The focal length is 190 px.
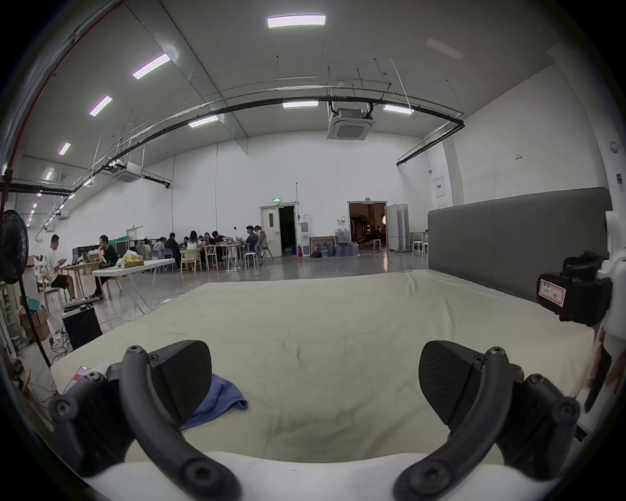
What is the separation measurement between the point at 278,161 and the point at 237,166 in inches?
70.94

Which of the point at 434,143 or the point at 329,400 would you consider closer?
the point at 329,400

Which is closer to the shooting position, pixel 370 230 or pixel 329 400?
pixel 329 400

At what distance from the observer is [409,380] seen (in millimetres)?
335

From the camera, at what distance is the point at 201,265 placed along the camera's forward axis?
490.5 centimetres

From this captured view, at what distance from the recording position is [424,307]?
0.719 m

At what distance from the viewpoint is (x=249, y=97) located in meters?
4.147

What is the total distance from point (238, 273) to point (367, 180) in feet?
19.714

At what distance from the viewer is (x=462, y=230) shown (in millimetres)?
985

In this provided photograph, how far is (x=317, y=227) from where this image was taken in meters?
7.188

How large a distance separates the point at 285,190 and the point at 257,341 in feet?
23.215

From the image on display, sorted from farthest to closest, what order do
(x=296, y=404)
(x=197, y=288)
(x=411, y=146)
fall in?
(x=411, y=146)
(x=197, y=288)
(x=296, y=404)

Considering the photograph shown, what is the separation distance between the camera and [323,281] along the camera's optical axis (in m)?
1.341

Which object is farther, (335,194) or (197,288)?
(335,194)

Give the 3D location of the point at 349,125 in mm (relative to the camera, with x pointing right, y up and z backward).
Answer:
(835, 2890, -3586)

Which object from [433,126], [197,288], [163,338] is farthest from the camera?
[433,126]

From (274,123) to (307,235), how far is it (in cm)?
469.7

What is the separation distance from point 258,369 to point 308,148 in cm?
793.7

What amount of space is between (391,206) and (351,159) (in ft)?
8.384

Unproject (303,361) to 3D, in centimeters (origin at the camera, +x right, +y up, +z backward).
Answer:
(-2.9, -31.2, -46.6)

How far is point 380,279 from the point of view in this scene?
128.2cm

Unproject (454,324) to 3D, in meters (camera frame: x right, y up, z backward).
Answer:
(0.525, -0.272, -0.522)

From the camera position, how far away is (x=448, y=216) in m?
1.123
